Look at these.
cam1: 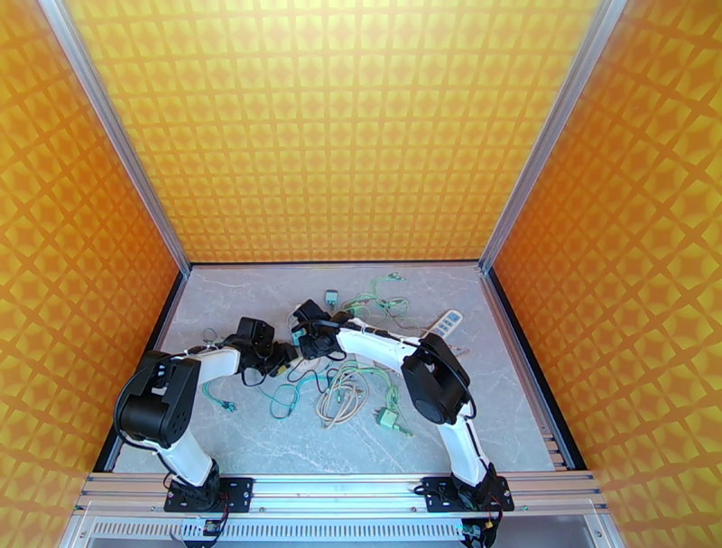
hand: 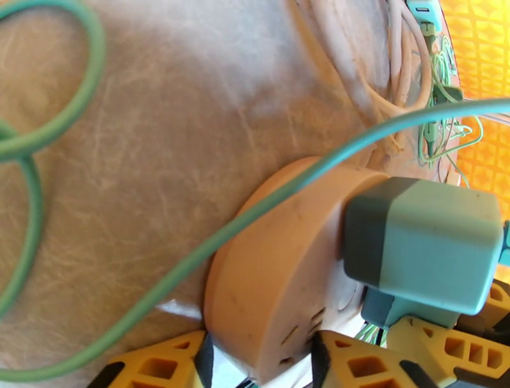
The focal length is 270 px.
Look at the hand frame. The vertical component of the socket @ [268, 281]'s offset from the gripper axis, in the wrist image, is 3.3 centimetres up.
